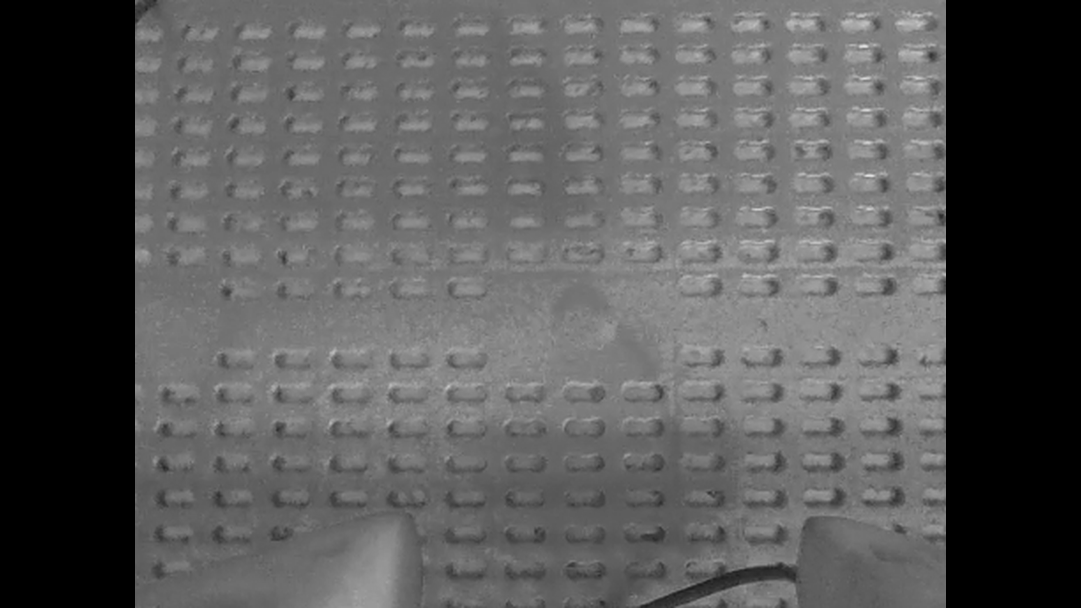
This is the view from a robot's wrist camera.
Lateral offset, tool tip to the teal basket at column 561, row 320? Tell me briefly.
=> Something like 12 mm left.
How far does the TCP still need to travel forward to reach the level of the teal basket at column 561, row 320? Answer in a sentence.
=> It's 89 mm.
